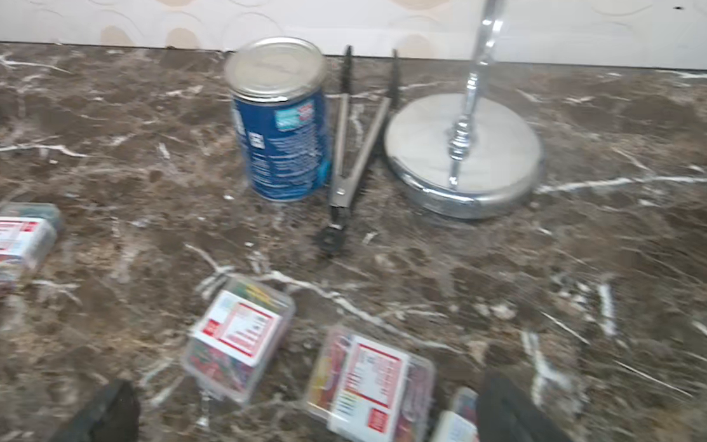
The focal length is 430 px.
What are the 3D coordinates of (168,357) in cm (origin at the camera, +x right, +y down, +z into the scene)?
(-13.3, 8.9, 30.5)

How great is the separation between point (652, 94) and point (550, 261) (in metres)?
0.26

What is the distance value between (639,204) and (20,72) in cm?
73.4

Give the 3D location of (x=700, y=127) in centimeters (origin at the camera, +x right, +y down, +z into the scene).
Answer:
(33.9, -9.0, 45.5)

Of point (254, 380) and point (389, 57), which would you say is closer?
point (254, 380)

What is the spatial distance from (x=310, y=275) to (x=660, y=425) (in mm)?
232

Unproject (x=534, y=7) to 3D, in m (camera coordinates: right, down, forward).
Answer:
(0.216, -0.242, 0.513)

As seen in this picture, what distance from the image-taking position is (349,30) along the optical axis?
555 mm

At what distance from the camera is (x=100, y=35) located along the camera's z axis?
0.59 meters

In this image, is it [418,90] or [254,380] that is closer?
[254,380]

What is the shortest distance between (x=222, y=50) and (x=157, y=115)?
0.18 m

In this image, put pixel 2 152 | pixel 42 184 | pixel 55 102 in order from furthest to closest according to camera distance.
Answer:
pixel 55 102 > pixel 2 152 > pixel 42 184

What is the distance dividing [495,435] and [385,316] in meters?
0.23

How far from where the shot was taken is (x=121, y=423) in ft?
0.30

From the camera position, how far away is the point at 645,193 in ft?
1.32

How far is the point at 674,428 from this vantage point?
293 mm

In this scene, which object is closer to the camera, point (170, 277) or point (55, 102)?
point (170, 277)

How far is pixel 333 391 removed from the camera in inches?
10.72

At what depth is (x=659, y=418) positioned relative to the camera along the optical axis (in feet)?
0.97

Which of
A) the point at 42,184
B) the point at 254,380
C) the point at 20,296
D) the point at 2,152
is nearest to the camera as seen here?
the point at 254,380

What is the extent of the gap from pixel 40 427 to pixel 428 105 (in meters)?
0.40

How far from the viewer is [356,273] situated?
34.9 centimetres

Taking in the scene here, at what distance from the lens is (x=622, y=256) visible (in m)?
0.36
